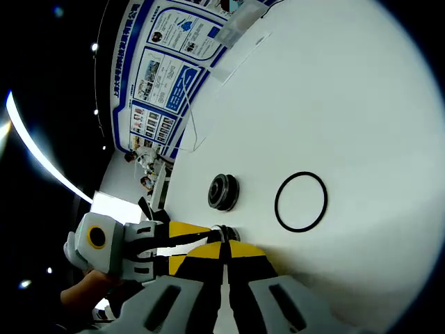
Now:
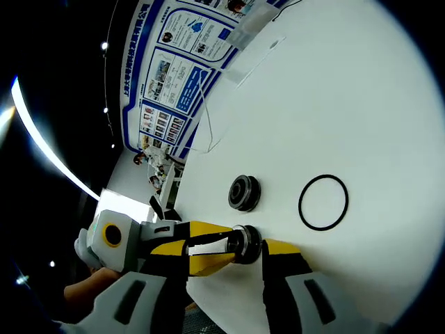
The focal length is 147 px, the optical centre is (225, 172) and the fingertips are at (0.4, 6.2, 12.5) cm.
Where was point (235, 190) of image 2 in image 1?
[213, 189]
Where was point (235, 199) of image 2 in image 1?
[213, 198]
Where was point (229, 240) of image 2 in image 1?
[208, 240]
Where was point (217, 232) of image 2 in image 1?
[195, 232]
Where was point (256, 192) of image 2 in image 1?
[235, 191]
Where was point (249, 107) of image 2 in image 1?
[231, 105]
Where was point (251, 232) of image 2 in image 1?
[228, 232]
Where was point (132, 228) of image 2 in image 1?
[116, 230]
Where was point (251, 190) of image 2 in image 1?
[228, 189]
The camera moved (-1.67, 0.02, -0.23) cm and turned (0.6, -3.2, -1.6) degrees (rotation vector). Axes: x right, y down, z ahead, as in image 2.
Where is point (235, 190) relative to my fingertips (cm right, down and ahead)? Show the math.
Same point in image 1: (213, 189)
Lens distortion: small
With the camera's turn undone = (213, 189) rotated by (-0.6, 3.2, 1.6) degrees = (221, 190)
Shift in x = 221 − 235 = -14 px
Pixels from centre = 221 − 225 = -4 px
Depth = (focal length × move right − pixels from centre × move ahead) ÷ shift = (147 × (-1.67) − (-4) × (-0.23)) ÷ (-14) = (-245.49 − 0.92) ÷ (-14) = -246.41 ÷ (-14) = 17.6 cm
Right of the camera = (x − centre x) × depth ÷ focal length = (235 − 225) × 17.6 ÷ 147 = 1.2 cm
Down from the camera = (y − centre y) × depth ÷ focal length = (190 − 172) × 17.6 ÷ 147 = 2.2 cm
Offset = (right, down, depth) − fingertips = (1.2, 2.2, 17.6) − (0.4, 6.2, 12.5) = (0.8, -4.0, 5.1) cm
If I closed now, would that point be between the fingertips? no
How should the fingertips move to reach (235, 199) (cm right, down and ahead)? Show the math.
Same point in image 1: (213, 198)
Lens distortion: small
With the camera's turn undone = (213, 198) rotated by (-0.6, 3.2, 1.6) degrees = (220, 199)
Shift in x = 220 − 235 = -15 px
Pixels from centre = 220 − 225 = -5 px
Depth = (focal length × move right − pixels from centre × move ahead) ÷ shift = (147 × (-1.67) − (-5) × (-0.23)) ÷ (-15) = (-245.49 − 1.15) ÷ (-15) = -246.64 ÷ (-15) = 16.4 cm
Right of the camera = (x − centre x) × depth ÷ focal length = (235 − 225) × 16.4 ÷ 147 = 1.1 cm
Down from the camera = (y − centre y) × depth ÷ focal length = (199 − 172) × 16.4 ÷ 147 = 3.0 cm
Offset = (right, down, depth) − fingertips = (1.1, 3.0, 16.4) − (0.4, 6.2, 12.5) = (0.7, -3.2, 3.9) cm
If I closed now, would that point be between the fingertips? no
